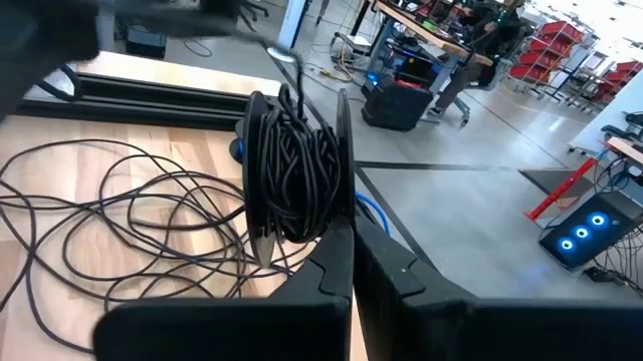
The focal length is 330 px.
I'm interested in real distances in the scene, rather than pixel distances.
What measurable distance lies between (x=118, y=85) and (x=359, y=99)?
2.799m

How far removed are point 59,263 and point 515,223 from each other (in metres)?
2.677

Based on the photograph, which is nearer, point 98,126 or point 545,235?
point 98,126

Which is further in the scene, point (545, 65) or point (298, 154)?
point (545, 65)

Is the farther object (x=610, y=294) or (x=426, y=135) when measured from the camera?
(x=426, y=135)

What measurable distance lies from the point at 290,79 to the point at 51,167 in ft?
8.726

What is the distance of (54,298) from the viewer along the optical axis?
21.7cm

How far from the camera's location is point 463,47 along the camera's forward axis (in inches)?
109.13

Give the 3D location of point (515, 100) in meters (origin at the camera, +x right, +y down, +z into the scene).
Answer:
(3.259, -1.297, 5.360)

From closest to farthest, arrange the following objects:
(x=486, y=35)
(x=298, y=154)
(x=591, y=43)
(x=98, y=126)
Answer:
(x=298, y=154), (x=98, y=126), (x=486, y=35), (x=591, y=43)

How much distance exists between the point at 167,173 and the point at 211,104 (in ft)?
0.501

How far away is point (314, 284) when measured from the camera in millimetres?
62

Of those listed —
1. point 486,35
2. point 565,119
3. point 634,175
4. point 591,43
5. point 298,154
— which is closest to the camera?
point 298,154

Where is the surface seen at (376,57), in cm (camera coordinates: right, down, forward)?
(59.0, -128.1, 342.3)

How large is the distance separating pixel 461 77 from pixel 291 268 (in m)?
3.169

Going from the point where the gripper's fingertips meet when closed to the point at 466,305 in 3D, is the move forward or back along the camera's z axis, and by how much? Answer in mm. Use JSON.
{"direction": "back", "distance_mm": 71}

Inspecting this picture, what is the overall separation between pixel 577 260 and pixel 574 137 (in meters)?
3.625

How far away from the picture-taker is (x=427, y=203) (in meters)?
2.099

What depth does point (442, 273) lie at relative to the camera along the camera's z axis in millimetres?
1642

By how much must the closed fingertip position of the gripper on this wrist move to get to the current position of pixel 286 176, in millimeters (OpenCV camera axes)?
(-23, -19, 8)

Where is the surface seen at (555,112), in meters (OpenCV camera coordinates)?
(3.734, -1.046, 5.105)

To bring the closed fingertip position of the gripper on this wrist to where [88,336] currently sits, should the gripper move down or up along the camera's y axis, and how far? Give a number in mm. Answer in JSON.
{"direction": "down", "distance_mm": 84}

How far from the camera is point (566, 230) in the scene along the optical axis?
2137 mm

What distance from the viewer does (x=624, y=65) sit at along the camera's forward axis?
4.405 m

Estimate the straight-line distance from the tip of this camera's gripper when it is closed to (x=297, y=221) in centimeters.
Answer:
2.2

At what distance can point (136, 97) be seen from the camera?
41.1cm

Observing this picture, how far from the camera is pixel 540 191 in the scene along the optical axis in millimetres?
3010
